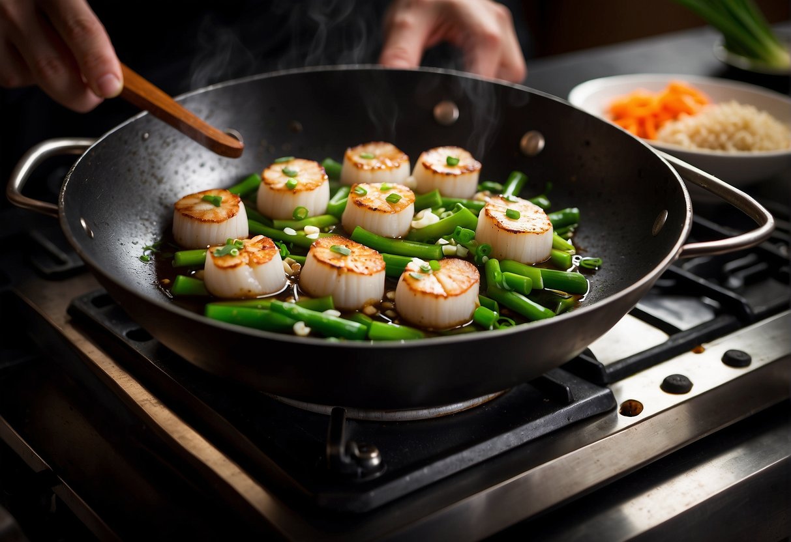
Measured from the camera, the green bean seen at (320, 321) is 60.7 cm away.
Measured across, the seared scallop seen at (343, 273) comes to 4.8 cm.
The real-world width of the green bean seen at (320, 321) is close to 1.1 cm.
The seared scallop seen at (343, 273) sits 63.6 cm from the camera.
